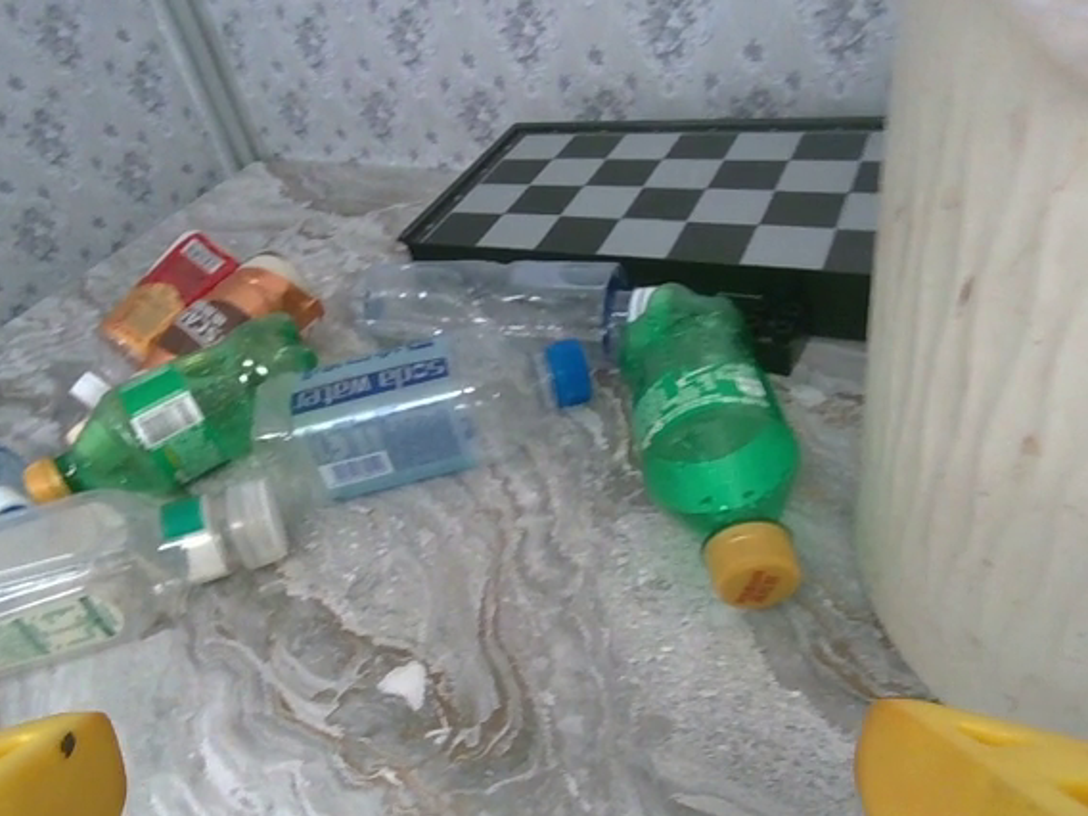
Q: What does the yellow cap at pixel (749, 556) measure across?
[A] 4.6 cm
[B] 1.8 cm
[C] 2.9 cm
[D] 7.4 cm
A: [C]
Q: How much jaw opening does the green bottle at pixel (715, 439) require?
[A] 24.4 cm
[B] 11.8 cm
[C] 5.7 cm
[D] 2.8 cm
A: [C]
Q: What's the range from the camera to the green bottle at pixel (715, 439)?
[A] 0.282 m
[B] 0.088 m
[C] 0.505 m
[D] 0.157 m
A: [A]
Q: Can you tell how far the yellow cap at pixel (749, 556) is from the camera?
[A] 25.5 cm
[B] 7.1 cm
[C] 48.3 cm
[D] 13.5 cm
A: [A]
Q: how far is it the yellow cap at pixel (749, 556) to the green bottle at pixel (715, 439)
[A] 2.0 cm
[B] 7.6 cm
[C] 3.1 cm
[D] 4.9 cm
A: [D]
